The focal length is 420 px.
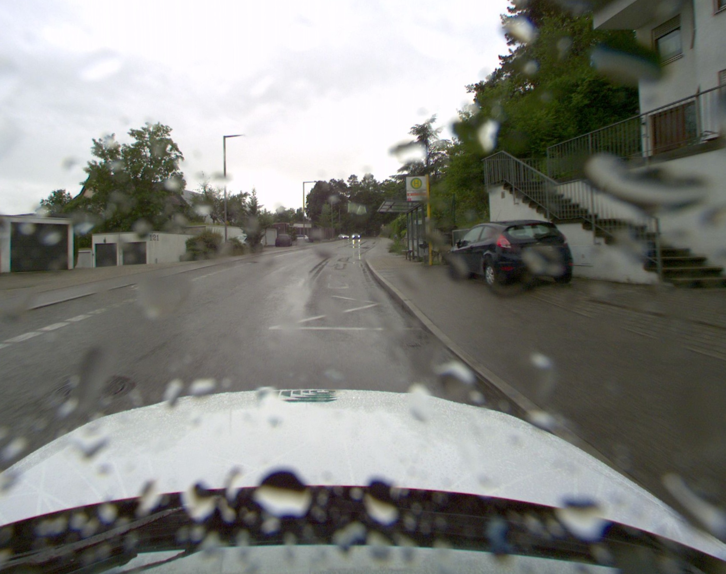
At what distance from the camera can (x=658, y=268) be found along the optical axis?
339 inches

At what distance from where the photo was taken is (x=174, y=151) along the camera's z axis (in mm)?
35101

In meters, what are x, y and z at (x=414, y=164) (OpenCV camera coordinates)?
(6.38, -16.07, 55.52)

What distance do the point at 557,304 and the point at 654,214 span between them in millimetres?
3961

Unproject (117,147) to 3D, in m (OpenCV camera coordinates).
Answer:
(-22.33, -12.35, 33.80)

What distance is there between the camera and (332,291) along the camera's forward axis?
1106 centimetres

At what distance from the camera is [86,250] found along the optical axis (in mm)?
29665

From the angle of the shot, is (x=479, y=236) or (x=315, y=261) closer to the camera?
(x=479, y=236)

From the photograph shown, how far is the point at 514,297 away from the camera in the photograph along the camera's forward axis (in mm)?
8863

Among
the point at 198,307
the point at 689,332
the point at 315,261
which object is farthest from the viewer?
the point at 315,261

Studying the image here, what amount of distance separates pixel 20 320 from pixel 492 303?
27.5 feet

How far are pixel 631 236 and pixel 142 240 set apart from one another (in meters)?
28.2

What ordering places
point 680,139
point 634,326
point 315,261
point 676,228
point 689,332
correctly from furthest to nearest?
point 315,261
point 680,139
point 676,228
point 634,326
point 689,332

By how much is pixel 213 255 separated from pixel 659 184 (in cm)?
2180

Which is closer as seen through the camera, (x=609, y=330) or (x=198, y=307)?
(x=609, y=330)

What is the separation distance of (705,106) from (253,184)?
1110 inches

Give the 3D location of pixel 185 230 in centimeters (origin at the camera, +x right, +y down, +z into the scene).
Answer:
(-1533, -468, 3369)

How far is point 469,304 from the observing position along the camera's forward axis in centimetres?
819

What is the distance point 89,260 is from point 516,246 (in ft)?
105

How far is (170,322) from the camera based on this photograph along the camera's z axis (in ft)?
22.7

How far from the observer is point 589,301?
25.8 ft

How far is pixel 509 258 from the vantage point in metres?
9.36

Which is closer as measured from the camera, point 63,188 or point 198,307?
point 198,307
